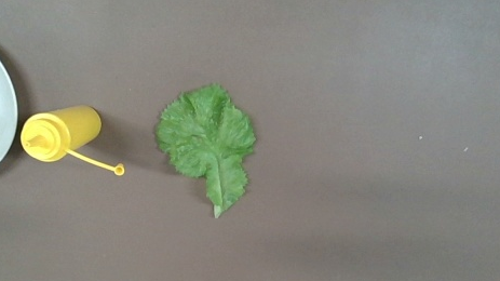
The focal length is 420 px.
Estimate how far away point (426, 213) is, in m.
0.57
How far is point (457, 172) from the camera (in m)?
0.56
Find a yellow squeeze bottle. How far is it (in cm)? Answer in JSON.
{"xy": [51, 135], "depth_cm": 39.4}
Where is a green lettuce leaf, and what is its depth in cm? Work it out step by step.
Pixel: (206, 135)
Edges: (176, 100), (246, 184)
Apparent size = sqrt((246 - 176)^2 + (184 - 100)^2) = 109 px
Physical size ≈ 14.0 cm
Distance from the camera = focal length * physical size / apparent size = 420 * 14.0 / 109 = 53.9 cm
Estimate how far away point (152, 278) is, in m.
0.59
